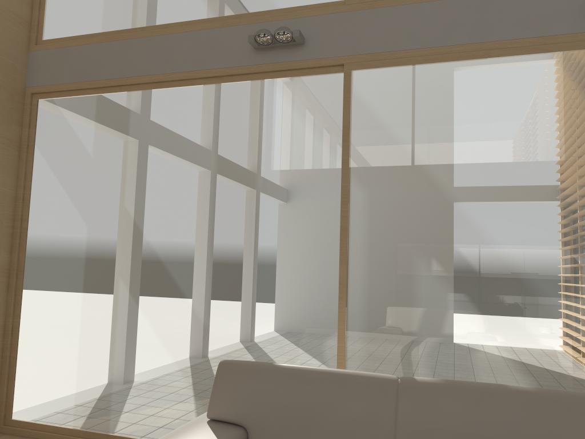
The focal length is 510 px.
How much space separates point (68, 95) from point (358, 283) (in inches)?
107

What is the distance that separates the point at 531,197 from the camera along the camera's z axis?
9.46 ft

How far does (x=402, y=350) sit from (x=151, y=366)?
1735 mm

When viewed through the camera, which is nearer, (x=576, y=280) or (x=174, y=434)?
(x=174, y=434)

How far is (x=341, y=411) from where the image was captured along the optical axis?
2.22m

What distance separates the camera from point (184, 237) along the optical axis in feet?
11.7

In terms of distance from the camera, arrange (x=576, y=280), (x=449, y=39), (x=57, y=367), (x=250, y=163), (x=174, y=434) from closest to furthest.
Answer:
(x=174, y=434), (x=576, y=280), (x=449, y=39), (x=250, y=163), (x=57, y=367)

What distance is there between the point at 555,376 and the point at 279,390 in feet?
5.08

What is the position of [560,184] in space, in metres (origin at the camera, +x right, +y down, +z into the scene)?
(1.50, -0.20, 2.85)

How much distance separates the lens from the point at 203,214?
11.6 ft

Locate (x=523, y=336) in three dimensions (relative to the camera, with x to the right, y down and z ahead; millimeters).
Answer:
(1285, 651, 2824)

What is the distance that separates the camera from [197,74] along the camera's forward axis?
363cm

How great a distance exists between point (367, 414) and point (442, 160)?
1.58m

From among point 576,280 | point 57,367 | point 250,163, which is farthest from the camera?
point 57,367

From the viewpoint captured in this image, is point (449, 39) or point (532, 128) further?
point (449, 39)

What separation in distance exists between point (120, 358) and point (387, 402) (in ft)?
7.16

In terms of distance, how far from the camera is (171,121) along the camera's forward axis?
3691 mm

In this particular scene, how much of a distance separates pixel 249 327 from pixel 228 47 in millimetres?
1949

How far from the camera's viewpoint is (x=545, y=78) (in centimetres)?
293

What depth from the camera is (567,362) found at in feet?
9.01

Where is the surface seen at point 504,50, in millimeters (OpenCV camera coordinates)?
(1257, -1003, 3009)

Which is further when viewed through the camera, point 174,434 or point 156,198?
point 156,198

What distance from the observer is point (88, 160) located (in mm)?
3881
